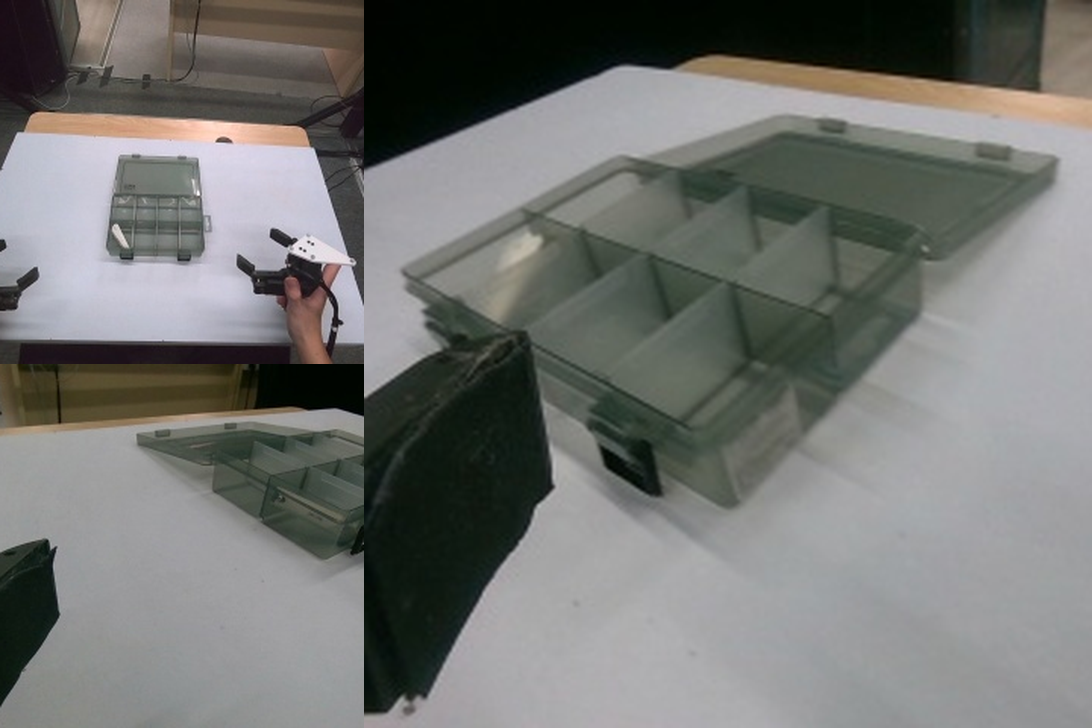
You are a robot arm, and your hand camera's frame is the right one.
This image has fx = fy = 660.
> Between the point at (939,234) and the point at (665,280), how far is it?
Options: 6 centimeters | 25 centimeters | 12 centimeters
12 centimeters
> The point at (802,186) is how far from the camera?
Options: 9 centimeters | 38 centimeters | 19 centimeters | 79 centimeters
38 centimeters
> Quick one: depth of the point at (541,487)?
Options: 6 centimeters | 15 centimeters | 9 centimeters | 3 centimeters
9 centimeters
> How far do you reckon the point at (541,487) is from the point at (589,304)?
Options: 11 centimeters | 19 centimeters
19 centimeters
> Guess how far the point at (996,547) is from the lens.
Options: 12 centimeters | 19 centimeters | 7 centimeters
19 centimeters
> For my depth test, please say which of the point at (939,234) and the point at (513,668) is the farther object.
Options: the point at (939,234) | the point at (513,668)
the point at (939,234)
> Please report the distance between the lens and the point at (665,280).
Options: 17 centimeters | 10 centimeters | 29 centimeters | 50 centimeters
29 centimeters
